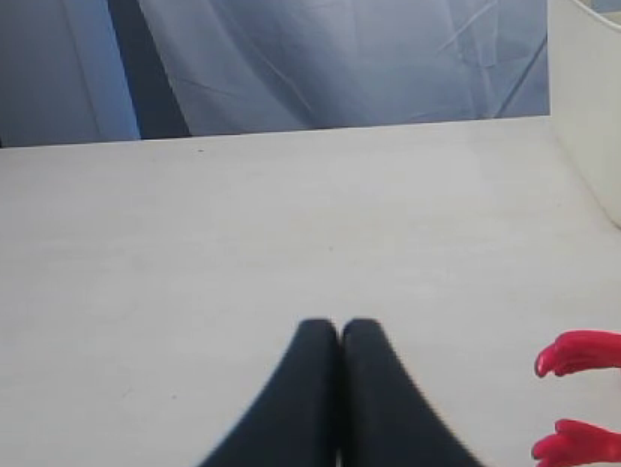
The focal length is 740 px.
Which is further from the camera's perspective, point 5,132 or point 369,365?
point 5,132

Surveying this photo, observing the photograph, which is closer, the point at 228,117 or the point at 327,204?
the point at 327,204

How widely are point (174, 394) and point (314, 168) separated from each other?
10.86 inches

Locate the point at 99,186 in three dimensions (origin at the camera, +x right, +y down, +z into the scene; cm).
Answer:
(-18.8, -4.2, 66.9)

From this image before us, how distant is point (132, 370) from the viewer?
1.486ft

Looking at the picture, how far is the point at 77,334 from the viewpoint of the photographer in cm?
48.9

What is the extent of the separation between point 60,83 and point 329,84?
0.435m

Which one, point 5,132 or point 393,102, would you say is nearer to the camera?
point 393,102

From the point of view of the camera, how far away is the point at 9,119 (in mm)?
1024

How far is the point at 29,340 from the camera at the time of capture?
49.0cm

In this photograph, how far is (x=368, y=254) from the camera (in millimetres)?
526

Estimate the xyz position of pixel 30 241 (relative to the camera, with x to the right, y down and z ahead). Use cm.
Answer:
(-22.1, 0.5, 59.8)

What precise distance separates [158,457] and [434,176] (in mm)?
329

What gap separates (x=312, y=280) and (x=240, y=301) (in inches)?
1.99

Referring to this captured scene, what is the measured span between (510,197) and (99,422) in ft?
1.108

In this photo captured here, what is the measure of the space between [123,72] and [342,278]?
66.7cm

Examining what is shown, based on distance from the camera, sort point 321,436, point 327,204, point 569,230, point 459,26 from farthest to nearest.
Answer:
point 459,26
point 327,204
point 569,230
point 321,436

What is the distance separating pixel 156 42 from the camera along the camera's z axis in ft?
3.156

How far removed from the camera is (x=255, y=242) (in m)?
0.557

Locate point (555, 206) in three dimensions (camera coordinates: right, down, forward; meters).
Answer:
(0.185, -0.020, 0.553)

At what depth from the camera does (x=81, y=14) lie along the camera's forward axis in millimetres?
1021

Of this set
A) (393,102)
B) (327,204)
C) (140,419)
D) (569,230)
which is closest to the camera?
(140,419)

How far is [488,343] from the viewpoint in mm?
435
